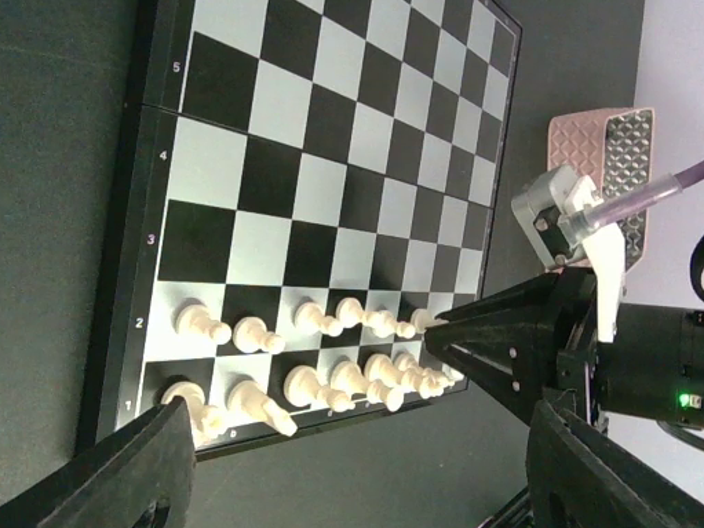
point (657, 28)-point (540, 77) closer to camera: Point (540, 77)
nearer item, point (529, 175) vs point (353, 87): Point (353, 87)
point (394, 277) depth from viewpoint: 12.5 inches
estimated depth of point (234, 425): 9.7 inches
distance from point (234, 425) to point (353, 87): 6.8 inches
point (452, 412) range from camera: 16.9 inches
